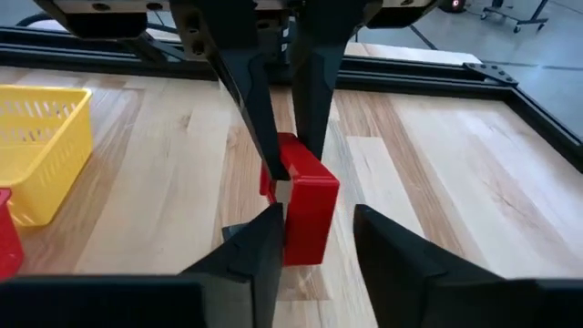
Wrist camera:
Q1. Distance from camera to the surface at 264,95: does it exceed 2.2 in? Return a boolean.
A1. true

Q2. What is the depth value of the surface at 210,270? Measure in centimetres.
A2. 6.0

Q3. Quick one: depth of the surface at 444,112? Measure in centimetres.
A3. 40.5

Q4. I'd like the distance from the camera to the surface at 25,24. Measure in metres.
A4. 0.428

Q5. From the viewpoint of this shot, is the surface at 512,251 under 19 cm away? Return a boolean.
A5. false

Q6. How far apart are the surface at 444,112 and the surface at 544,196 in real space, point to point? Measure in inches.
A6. 6.1

